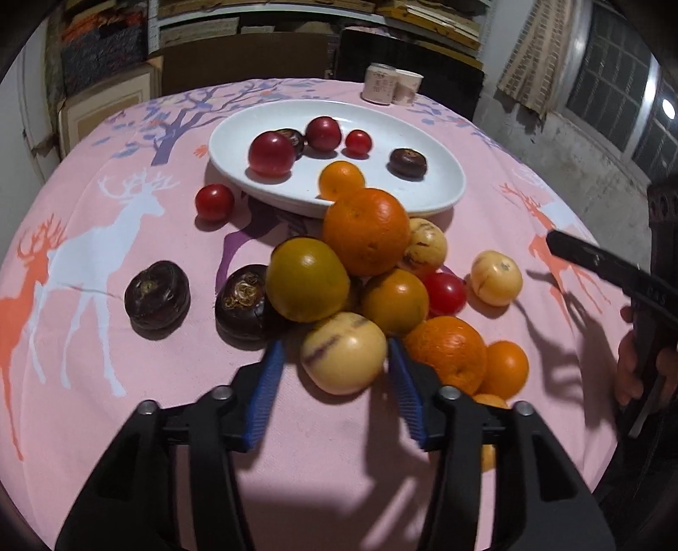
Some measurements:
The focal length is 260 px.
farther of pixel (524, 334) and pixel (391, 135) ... pixel (391, 135)
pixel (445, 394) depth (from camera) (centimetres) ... 7.3
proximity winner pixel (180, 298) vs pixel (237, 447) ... pixel (237, 447)
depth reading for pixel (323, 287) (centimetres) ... 10.8
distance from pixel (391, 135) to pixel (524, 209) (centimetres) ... 20.2
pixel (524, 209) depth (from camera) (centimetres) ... 26.4
